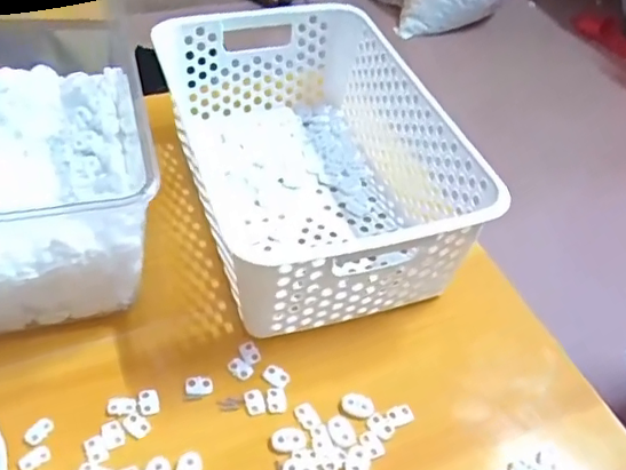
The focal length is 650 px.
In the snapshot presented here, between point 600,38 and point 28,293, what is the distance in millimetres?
2016

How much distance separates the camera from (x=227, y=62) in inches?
24.84

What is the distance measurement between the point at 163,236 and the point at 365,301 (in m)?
0.196

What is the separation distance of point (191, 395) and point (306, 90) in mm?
354

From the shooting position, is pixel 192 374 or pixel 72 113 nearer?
pixel 192 374

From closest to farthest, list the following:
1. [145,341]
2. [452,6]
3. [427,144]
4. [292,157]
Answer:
[145,341], [427,144], [292,157], [452,6]

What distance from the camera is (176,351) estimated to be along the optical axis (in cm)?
48.0

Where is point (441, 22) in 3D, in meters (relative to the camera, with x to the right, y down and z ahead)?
(0.355, -0.590, 1.797)

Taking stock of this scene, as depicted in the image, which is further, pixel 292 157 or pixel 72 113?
pixel 292 157

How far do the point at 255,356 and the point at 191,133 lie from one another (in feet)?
0.843

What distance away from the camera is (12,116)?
1.833 feet

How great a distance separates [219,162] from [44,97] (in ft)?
0.544

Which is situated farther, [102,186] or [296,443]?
[102,186]

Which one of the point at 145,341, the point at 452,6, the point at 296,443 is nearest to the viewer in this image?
the point at 296,443

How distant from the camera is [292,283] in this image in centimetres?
43.4

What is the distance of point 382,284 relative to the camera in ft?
1.590

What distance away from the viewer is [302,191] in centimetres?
60.7

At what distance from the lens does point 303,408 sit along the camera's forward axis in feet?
1.499

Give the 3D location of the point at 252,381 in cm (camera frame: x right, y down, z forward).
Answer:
(-4.4, 10.6, 46.8)

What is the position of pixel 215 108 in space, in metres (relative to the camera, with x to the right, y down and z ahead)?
(-0.098, -0.128, 0.651)

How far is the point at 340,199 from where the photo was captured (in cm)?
60.2

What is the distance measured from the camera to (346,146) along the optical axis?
25.53 inches
